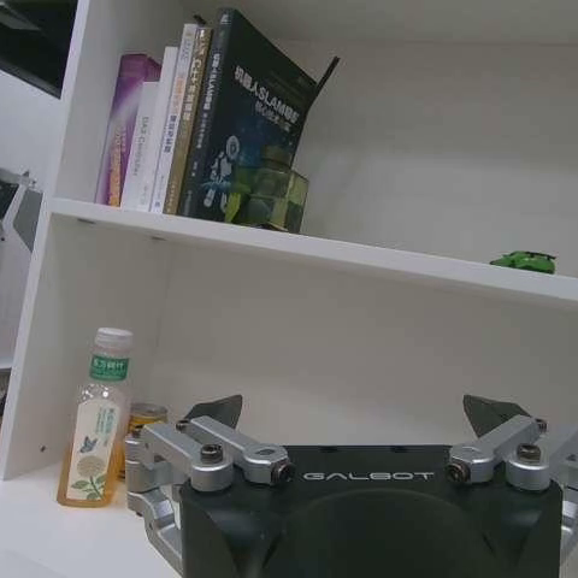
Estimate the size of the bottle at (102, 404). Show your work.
Real size ≈ 20.5 cm
Endpoints: (83, 506), (118, 329)
Apparent size = √((118 - 83)² + (506 - 329)²) = 180 px
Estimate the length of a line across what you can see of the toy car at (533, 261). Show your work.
Real size ≈ 5.0 cm
Endpoints: (501, 256), (554, 265)
Apparent size = √((554 - 501)² + (265 - 256)²) = 54 px
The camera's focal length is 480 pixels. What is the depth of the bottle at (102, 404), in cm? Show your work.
Distance = focal length × real size / apparent size = 480 × 20.5 / 180 = 54.7 cm
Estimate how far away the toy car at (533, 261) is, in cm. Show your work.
Distance = focal length × real size / apparent size = 480 × 5.0 / 54 = 44.4 cm
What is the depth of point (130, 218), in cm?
51.9
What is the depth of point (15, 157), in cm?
364.5
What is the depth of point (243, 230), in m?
0.474
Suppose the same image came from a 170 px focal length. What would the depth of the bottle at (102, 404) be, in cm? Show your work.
Distance = focal length × real size / apparent size = 170 × 20.5 / 180 = 19.4 cm
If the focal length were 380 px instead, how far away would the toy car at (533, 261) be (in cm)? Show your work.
Distance = focal length × real size / apparent size = 380 × 5.0 / 54 = 35.2 cm
